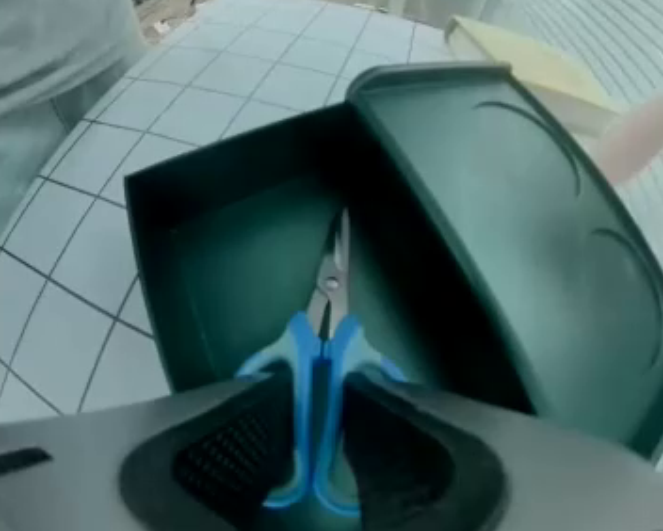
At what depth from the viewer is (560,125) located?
153mm

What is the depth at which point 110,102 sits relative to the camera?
19.8 centimetres

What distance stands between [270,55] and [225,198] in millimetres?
192

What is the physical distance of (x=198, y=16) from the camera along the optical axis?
264 mm

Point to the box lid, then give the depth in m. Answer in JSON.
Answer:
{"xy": [530, 228], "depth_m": 0.125}

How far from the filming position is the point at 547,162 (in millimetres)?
143

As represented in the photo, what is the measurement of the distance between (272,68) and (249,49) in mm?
46

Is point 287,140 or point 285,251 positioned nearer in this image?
point 287,140

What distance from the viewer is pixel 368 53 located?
0.862ft

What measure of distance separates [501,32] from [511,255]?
1.155 ft

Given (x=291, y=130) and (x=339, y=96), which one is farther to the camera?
(x=339, y=96)

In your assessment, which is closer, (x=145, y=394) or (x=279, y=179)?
(x=145, y=394)

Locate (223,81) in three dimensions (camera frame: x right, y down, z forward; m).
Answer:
(-0.101, -0.168, 0.220)

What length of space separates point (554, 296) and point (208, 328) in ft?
0.579

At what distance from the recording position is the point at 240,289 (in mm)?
157

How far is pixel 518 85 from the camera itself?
15.9 cm

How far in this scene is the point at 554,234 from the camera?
127 mm

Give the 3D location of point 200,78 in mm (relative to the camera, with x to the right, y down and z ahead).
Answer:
(-124, -175, 219)
